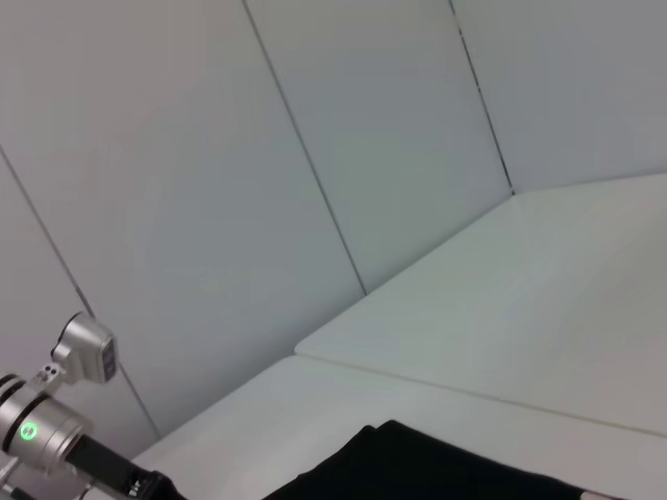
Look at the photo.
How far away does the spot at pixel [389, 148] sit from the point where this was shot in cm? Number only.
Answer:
105.3
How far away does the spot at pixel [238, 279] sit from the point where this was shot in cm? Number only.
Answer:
93.3
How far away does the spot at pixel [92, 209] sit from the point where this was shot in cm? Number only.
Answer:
82.9
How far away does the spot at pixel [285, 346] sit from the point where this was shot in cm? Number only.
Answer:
97.3
